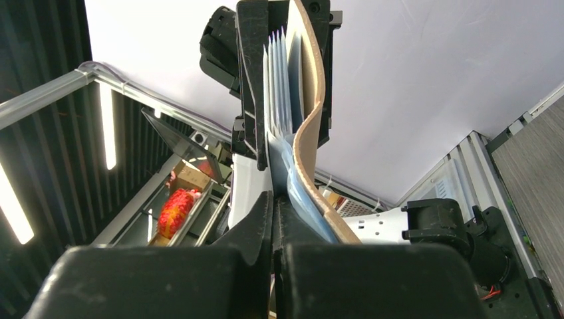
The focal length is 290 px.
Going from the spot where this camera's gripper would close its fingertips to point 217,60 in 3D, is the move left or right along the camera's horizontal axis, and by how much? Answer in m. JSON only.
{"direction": "left", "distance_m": 0.058}

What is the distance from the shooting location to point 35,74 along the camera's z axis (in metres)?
1.901

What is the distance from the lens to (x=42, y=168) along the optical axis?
2413mm

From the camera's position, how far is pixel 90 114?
2673mm

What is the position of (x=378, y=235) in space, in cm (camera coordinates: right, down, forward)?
(14.3, 10.4, 41.1)

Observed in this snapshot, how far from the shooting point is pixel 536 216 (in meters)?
0.392

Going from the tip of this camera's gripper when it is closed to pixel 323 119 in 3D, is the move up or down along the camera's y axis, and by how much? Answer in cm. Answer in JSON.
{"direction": "up", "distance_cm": 5.0}

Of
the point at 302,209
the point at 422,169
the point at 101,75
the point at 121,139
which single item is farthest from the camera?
the point at 121,139

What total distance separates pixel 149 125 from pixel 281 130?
4.106 metres

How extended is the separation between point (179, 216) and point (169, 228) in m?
0.208

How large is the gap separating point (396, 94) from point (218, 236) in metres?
3.821

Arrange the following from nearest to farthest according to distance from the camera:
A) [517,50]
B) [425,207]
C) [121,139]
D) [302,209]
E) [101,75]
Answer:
1. [302,209]
2. [425,207]
3. [517,50]
4. [101,75]
5. [121,139]

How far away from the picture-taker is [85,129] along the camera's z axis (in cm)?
269.4

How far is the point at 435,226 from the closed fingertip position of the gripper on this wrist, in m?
0.315

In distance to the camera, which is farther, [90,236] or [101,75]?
[90,236]

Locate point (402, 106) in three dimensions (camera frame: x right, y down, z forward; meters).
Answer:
(0.269, -0.124, 0.620)

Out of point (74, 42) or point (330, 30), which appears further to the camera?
point (74, 42)

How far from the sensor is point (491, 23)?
485 millimetres

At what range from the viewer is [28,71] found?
72.72 inches

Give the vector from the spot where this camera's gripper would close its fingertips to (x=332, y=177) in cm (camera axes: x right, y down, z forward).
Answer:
(15.2, 2.1, 65.0)

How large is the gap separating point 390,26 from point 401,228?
0.371 metres

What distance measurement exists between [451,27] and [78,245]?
13.705 ft

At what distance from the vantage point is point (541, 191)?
1.320ft

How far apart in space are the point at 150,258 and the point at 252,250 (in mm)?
44

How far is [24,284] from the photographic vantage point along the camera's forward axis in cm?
281.7

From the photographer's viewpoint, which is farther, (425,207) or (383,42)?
(383,42)

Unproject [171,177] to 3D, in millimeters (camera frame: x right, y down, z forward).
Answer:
(-1568, 217, 4229)
